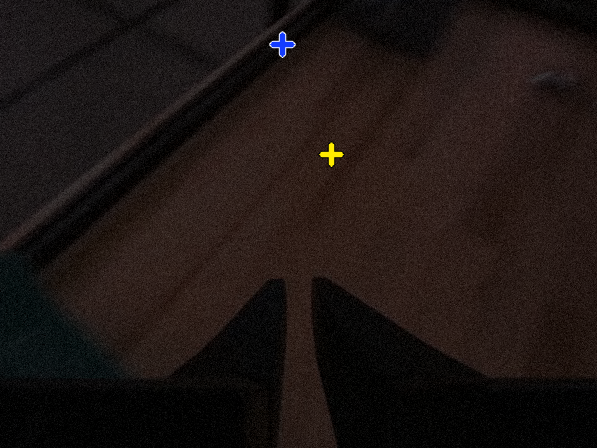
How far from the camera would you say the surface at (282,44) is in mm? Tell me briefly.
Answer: About 444 millimetres from the camera.
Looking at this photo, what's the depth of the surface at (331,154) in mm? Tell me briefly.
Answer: Roughly 375 millimetres from the viewpoint.
